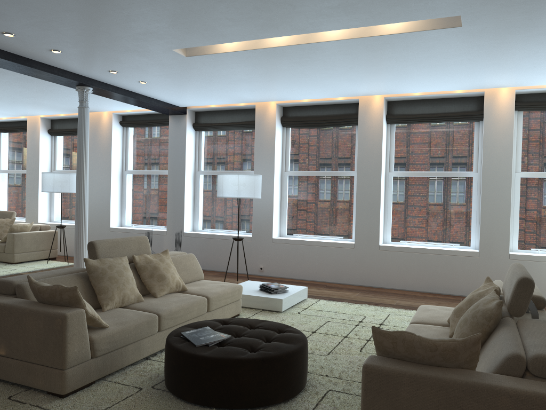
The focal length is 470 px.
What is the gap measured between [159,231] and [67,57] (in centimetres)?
417

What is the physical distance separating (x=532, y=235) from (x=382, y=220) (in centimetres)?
217

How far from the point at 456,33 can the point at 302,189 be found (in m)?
4.24

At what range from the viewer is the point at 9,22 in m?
4.55

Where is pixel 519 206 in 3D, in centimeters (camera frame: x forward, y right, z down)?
(698, 364, 2)

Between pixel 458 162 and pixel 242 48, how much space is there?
400 cm

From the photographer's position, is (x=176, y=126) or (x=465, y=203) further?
(x=176, y=126)

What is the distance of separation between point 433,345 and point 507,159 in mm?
5338

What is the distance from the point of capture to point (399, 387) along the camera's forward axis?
224 cm

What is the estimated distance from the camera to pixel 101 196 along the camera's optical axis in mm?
9741

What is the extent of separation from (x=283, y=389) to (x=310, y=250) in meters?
4.86

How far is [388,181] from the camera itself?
7732 millimetres

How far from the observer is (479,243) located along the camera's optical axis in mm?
6893

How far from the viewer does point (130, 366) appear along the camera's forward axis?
3743mm

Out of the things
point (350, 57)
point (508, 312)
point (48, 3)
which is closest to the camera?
point (508, 312)

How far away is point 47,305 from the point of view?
3305 mm

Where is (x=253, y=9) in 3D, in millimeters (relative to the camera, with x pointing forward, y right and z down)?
(4074, -168, -1679)

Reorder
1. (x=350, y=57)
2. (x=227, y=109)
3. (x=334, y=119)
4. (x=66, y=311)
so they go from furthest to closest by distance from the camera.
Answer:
(x=227, y=109)
(x=334, y=119)
(x=350, y=57)
(x=66, y=311)

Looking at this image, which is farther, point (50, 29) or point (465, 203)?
point (465, 203)

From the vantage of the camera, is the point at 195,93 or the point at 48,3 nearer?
the point at 48,3

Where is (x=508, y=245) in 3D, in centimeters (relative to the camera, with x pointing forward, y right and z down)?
(674, 336, 57)

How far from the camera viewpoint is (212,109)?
8836 mm

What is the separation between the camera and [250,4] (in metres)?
3.95
